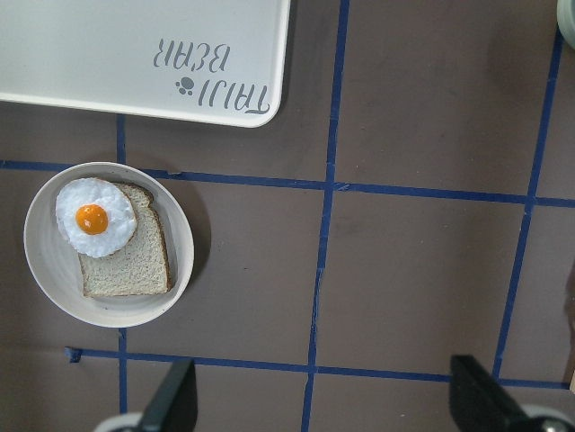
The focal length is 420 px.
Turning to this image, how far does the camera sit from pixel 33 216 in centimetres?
47.9

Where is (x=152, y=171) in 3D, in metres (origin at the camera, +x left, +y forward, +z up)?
(0.161, 0.490, 0.052)

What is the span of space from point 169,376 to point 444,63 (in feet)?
1.468

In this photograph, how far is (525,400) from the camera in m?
0.546

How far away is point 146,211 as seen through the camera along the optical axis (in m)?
0.480

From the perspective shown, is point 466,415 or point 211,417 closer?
point 466,415

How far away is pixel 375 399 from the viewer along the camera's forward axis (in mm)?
548

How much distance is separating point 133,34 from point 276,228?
0.880 feet

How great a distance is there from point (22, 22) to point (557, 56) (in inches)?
23.28

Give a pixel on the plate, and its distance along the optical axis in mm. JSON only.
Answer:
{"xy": [49, 280], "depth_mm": 500}

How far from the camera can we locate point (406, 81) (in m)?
0.466

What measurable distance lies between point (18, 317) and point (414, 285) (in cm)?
50.3

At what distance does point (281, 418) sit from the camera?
1.825 ft

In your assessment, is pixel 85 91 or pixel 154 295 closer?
pixel 85 91

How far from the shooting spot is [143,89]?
1.542 ft

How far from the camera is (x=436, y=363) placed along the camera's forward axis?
1.760ft

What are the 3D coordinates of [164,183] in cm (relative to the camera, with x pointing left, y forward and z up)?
(14.7, 49.2, 3.9)

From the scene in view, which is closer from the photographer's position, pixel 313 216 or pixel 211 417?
pixel 313 216
